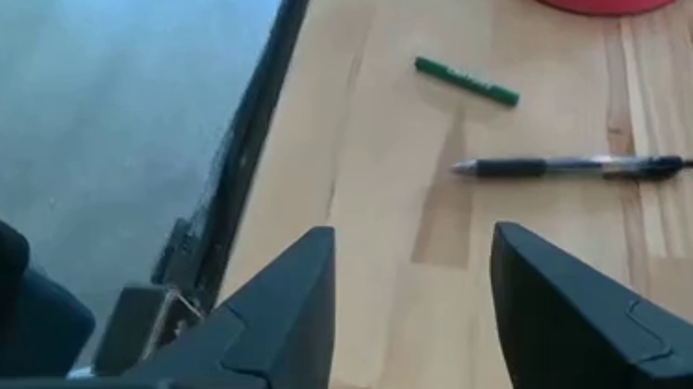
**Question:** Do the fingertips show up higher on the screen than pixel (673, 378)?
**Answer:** Yes.

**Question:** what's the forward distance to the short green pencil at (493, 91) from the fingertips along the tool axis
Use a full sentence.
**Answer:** The axial distance from the jaws to the short green pencil at (493, 91) is 10.9 inches.

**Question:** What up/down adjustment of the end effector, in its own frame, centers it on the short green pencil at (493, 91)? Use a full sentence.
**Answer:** For the arm to point straight at the short green pencil at (493, 91), its up/down shift in the gripper's frame is 1.8 inches down.

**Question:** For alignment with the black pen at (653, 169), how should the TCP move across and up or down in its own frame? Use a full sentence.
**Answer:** The alignment correction needed for the black pen at (653, 169) in gripper coordinates is 6.3 inches right and 2.9 inches down.

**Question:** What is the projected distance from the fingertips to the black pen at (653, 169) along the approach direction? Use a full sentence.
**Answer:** Depth-wise, along the approach, the black pen at (653, 169) lies in front of the fingers by 8.6 inches.

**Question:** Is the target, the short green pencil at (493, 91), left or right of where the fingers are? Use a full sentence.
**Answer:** Relative to my fingers, the short green pencil at (493, 91) is on my right.

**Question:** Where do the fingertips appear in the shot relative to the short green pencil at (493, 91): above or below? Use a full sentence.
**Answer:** In the shot, the fingertips are below the short green pencil at (493, 91).

